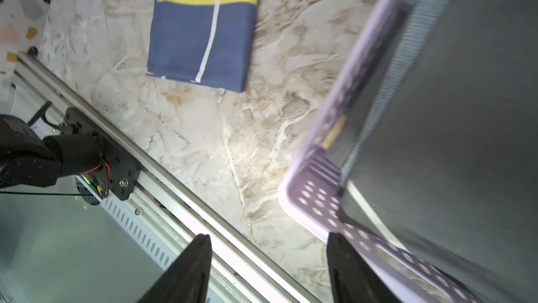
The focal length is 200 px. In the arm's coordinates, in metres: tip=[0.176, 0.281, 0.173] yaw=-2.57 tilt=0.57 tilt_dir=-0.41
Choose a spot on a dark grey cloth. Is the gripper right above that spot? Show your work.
Dark grey cloth: pixel (482, 91)
Going straight down, the gripper lands at: (311, 181)
Offset right in the image ≈ 0.124 m
Offset up in the image ≈ 0.077 m
Image right, in the arm's axes = (cos(yaw), sin(yaw)) = (cos(-2.57), sin(-2.57)) = (-0.841, -0.541)
Image up, in the arm's axes = (-sin(yaw), cos(yaw)) = (0.541, -0.841)
Move = offset right × image right + offset up × image up = 0.124 × (-0.841, -0.541) + 0.077 × (0.541, -0.841) = (-0.063, -0.132) m
Goal = tip + move = (0.176, 0.281) + (-0.063, -0.132) = (0.113, 0.149) m
Length of the move = √((-0.063)² + (-0.132)²) = 0.146 m
Lined up (within 0.02 m)? 0.146 ≥ 0.02, so no
